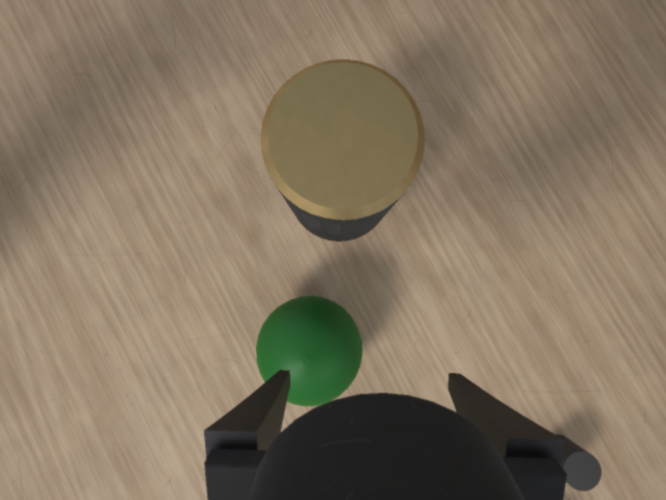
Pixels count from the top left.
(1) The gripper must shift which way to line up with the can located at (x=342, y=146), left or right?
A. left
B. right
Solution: A.
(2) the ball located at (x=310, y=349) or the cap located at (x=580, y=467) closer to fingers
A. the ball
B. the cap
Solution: A.
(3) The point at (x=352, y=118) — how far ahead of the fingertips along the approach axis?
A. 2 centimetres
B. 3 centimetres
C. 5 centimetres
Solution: B.
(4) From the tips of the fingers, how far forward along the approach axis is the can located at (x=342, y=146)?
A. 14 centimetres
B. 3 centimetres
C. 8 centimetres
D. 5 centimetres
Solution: B.
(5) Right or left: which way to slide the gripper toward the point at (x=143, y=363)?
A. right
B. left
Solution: B.
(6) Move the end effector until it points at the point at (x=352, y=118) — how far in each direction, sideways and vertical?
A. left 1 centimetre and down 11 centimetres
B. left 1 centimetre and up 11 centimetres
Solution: B.
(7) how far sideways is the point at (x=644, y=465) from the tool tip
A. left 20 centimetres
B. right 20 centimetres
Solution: B.
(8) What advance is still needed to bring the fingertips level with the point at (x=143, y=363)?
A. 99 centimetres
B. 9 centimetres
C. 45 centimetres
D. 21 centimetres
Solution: B.
